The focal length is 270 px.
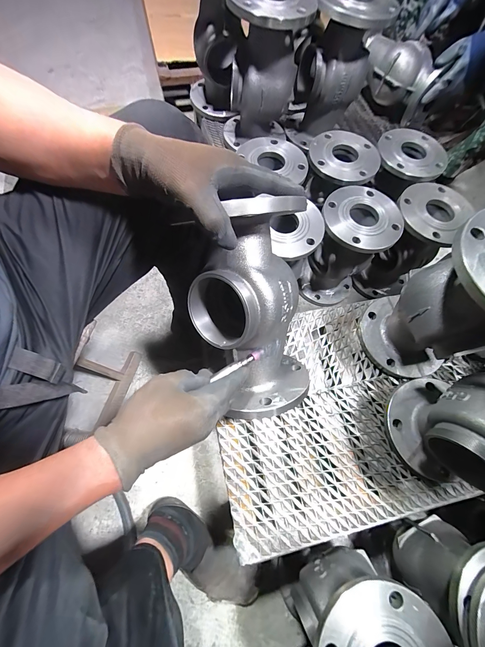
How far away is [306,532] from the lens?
43.4cm

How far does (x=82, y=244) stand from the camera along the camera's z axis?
0.357 metres

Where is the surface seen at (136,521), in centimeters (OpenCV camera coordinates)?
(-23.5, 43.8, 59.0)

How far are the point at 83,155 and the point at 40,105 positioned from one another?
0.222ft

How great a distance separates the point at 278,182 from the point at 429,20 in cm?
99.7

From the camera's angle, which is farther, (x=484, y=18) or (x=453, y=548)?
(x=484, y=18)

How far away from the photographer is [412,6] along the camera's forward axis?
3.043 feet

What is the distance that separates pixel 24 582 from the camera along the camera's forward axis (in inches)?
8.96

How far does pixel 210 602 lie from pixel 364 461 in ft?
1.432

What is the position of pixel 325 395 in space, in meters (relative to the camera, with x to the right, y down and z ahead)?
(0.162, 0.140, 0.519)

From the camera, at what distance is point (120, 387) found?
68.1 centimetres

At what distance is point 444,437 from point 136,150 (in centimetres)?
51.0

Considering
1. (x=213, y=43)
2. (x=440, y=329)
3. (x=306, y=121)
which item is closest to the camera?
(x=440, y=329)

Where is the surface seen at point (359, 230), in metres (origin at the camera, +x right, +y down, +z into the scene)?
(0.253, -0.201, 0.577)

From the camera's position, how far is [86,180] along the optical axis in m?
0.301

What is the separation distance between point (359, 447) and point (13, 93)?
2.228ft

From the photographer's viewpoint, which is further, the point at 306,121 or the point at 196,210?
the point at 306,121

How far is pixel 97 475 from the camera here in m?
0.232

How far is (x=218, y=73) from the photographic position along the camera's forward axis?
2.400ft

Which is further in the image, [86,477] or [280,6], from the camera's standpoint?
[280,6]

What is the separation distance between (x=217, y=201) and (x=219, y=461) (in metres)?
0.593

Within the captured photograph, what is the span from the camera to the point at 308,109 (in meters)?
0.753

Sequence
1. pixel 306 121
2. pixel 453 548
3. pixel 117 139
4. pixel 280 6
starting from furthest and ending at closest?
pixel 306 121, pixel 280 6, pixel 453 548, pixel 117 139
